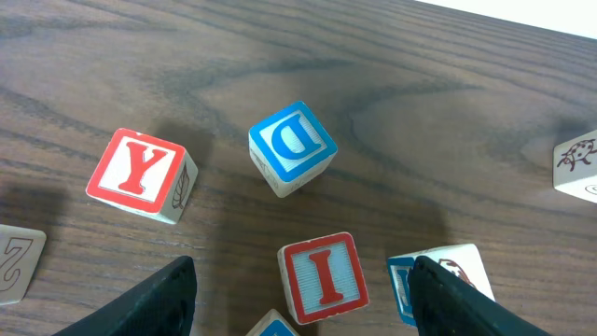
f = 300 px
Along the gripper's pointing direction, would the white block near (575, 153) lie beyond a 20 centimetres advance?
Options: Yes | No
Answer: No
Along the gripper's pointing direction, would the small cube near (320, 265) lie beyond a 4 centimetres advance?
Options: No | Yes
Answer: No
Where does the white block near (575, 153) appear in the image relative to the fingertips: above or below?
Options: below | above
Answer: above
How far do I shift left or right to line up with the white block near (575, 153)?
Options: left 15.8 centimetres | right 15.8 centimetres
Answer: right 15.8 centimetres
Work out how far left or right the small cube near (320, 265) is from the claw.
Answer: right 0.8 centimetres
